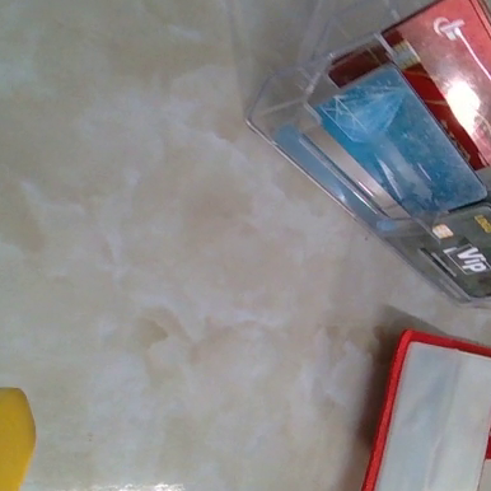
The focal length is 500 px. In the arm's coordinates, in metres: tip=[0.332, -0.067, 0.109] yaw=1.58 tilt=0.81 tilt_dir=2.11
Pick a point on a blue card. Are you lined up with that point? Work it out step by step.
Blue card: at (400, 143)
Where the gripper would land if lowered straight down: (85, 320)
Offset right in the image ≈ 0.110 m
Offset up in the image ≈ 0.062 m
Image right, in the arm's axes = (cos(yaw), sin(yaw)) = (cos(1.58), sin(1.58)) = (-0.009, 1.000)
Image up, in the arm's axes = (-sin(yaw), cos(yaw)) = (-1.000, -0.009)
Move = offset right * image right + offset up * image up = 0.110 * (-0.009, 1.000) + 0.062 * (-1.000, -0.009) = (-0.063, 0.109) m
New position = tip + move = (0.332, -0.067) + (-0.063, 0.109) = (0.269, 0.042) m
Length of the move = sqrt((-0.063)^2 + 0.109^2) = 0.126 m
Lined up (within 0.02 m)? 0.126 >= 0.02, so no
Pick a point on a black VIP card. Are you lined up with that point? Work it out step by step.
Black VIP card: at (482, 255)
Where the gripper would land if lowered straight down: (85, 320)
Offset right in the image ≈ 0.191 m
Offset up in the image ≈ 0.011 m
Image right, in the arm's axes = (cos(yaw), sin(yaw)) = (cos(1.58), sin(1.58)) = (-0.009, 1.000)
Image up, in the arm's axes = (-sin(yaw), cos(yaw)) = (-1.000, -0.009)
Move = offset right * image right + offset up * image up = 0.191 * (-0.009, 1.000) + 0.011 * (-1.000, -0.009) = (-0.013, 0.191) m
New position = tip + move = (0.332, -0.067) + (-0.013, 0.191) = (0.319, 0.124) m
Length of the move = sqrt((-0.013)^2 + 0.191^2) = 0.191 m
Lined up (within 0.02 m)? 0.191 >= 0.02, so no
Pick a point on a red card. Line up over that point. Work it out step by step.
Red card: at (470, 66)
Where the gripper would land if lowered straight down: (85, 320)
Offset right in the image ≈ 0.116 m
Offset up in the image ≈ 0.089 m
Image right, in the arm's axes = (cos(yaw), sin(yaw)) = (cos(1.58), sin(1.58)) = (-0.009, 1.000)
Image up, in the arm's axes = (-sin(yaw), cos(yaw)) = (-1.000, -0.009)
Move = offset right * image right + offset up * image up = 0.116 * (-0.009, 1.000) + 0.089 * (-1.000, -0.009) = (-0.090, 0.115) m
New position = tip + move = (0.332, -0.067) + (-0.090, 0.115) = (0.242, 0.048) m
Length of the move = sqrt((-0.090)^2 + 0.115^2) = 0.146 m
Lined up already (within 0.02 m)? 0.146 >= 0.02, so no
